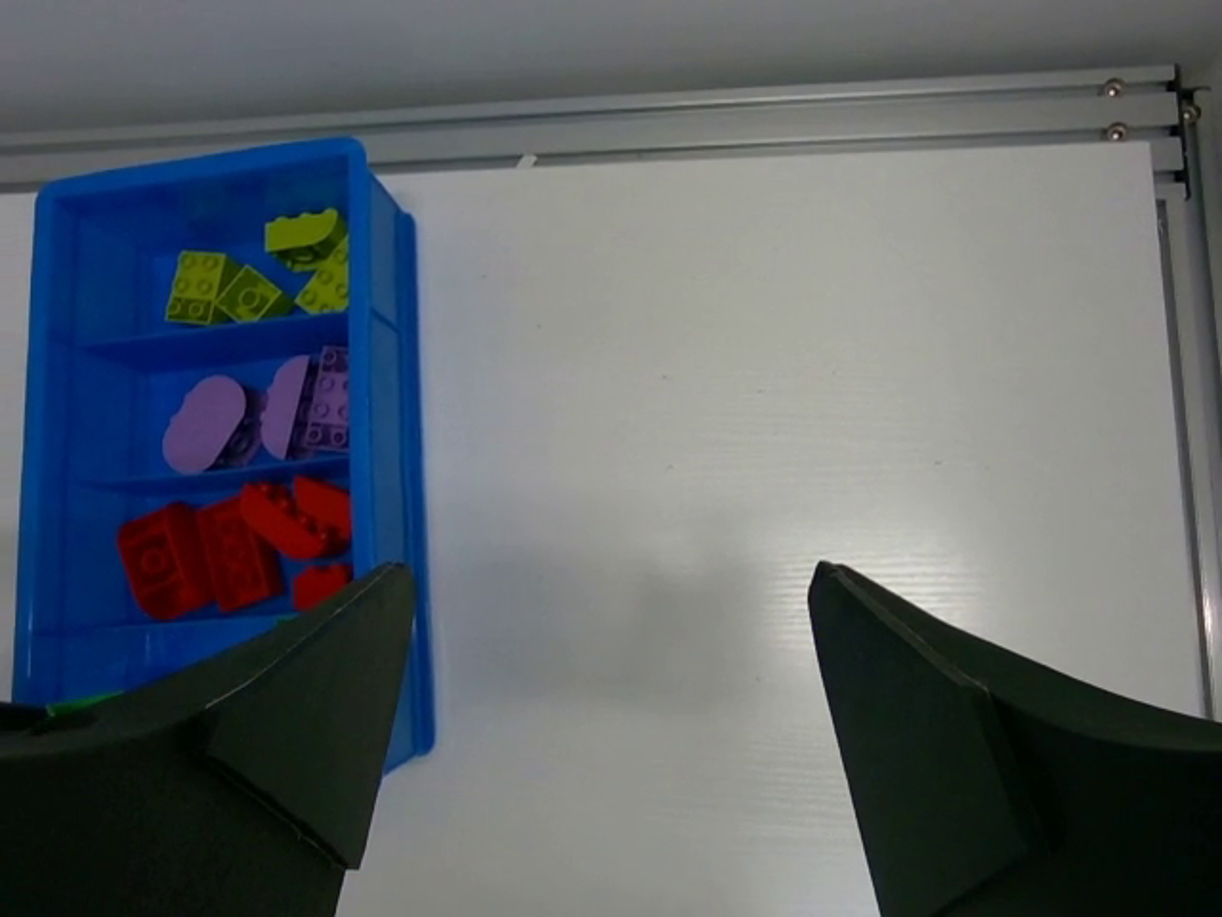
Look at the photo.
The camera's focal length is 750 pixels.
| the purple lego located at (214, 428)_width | 5.1 cm. |
